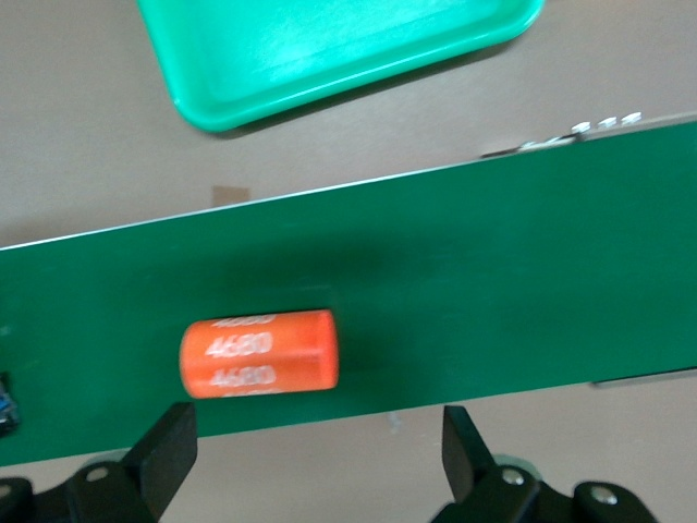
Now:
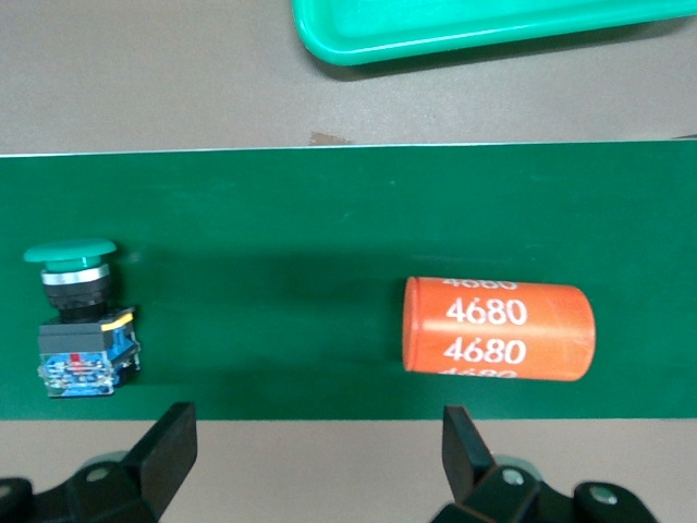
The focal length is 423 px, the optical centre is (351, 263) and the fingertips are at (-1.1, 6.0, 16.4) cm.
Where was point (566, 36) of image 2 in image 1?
[406, 73]
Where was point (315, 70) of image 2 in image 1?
[205, 134]
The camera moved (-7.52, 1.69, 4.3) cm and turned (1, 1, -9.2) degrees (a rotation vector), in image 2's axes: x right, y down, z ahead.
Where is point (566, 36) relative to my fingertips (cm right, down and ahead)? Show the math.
Same point in image 1: (406, 73)
Lens distortion: small
With the camera's turn undone = (406, 73) rotated by (-1, -1, 9.2) degrees = (427, 93)
Disparity in x = 427 - 566 = -139 px
Pixels from centre = 427 - 351 = 76 px
Depth = (focal length * move right - pixels from centre * move ahead) / disparity = (423 * (-7.52) - 76 * 4.3) / (-139) = (-3180.96 - 326.8) / (-139) = -3507.76 / (-139) = 25.2 cm
Right of the camera: about 13.0 cm
Down from the camera: about -13.7 cm
From the fingertips = (right, down, depth) - fingertips = (13.0, -13.7, 25.2) - (-1.1, 6.0, 16.4) = (14.1, -19.7, 8.8) cm
If I closed now, would that point be between the fingertips? no
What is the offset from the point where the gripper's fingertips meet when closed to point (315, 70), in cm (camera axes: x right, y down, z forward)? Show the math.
Same point in image 1: (205, 134)
Lens distortion: small
With the camera's turn undone = (205, 134) rotated by (-1, -1, 9.2) degrees = (220, 119)
Disparity in x = 220 - 315 = -95 px
Pixels from centre = 220 - 351 = -131 px
Depth = (focal length * move right - pixels from centre * move ahead) / disparity = (423 * (-7.52) - (-131) * 4.3) / (-95) = (-3180.96 - (-563.3)) / (-95) = -2617.66 / (-95) = 27.6 cm
Right of the camera = (x - centre x) * depth / focal length = (315 - 351) * 27.6 / 423 = -2.3 cm
Down from the camera = (y - centre y) * depth / focal length = (70 - 263) * 27.6 / 423 = -12.6 cm
From the fingertips = (right, down, depth) - fingertips = (-2.3, -12.6, 27.6) - (-1.1, 6.0, 16.4) = (-1.2, -18.6, 11.2) cm
If I closed now, would that point be between the fingertips? no
